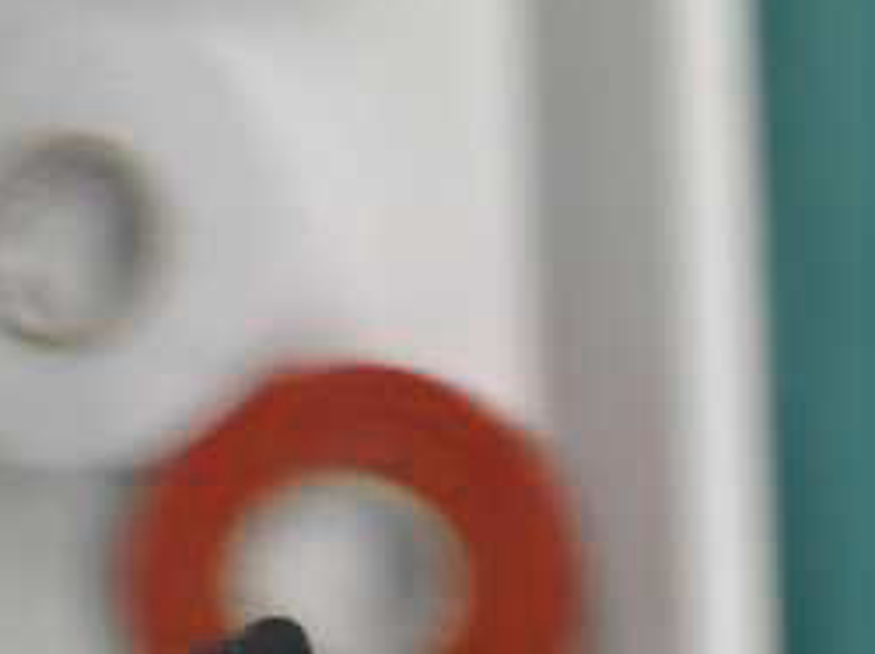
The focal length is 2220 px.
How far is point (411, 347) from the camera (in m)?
0.384
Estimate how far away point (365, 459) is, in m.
0.365
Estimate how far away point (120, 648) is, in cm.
39.2
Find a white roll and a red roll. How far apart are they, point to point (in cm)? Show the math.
White roll: at (75, 250), depth ~ 38.6 cm
Red roll: at (386, 424), depth ~ 36.4 cm
Offset in the image plane ~ 6.6 cm
Depth offset = 38.6 - 36.4 = 2.2 cm
Distance = sqrt(offset in the image plane**2 + depth offset**2) = sqrt(6.6**2 + 2.2**2) = 7.0 cm
